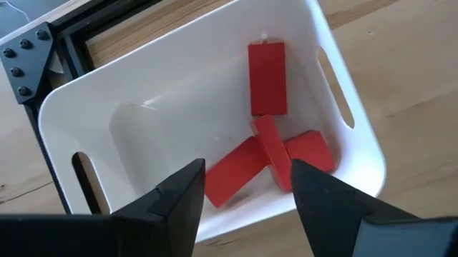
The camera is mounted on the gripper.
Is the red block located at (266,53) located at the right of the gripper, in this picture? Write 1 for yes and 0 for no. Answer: 1
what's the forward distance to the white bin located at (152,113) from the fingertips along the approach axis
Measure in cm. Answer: roughly 12.3cm
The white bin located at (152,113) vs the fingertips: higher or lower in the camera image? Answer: higher
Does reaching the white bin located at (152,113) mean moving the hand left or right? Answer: left
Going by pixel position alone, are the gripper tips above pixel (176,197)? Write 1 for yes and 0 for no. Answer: 1
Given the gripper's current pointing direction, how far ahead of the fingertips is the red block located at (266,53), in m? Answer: roughly 0.110m
